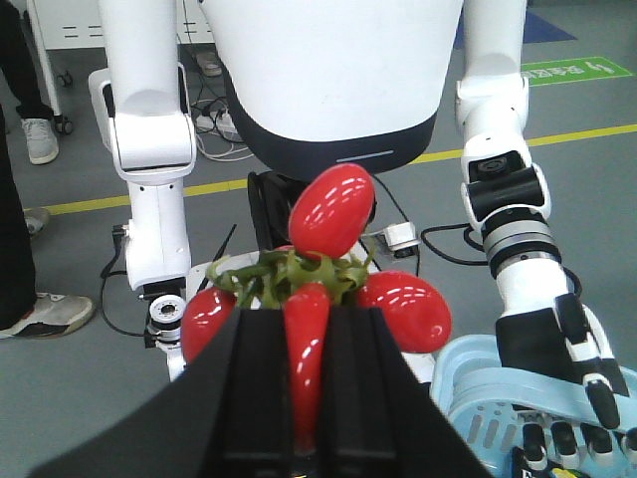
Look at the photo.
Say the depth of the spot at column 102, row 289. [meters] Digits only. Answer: 1.511
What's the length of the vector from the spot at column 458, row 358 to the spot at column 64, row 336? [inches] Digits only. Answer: 49.7
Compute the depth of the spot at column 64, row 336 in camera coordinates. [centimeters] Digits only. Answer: 138.1
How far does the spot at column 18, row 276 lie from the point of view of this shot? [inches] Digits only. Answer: 50.9
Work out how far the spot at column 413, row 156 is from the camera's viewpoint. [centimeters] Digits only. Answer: 63.1
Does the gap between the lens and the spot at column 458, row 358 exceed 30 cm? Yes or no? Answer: Yes
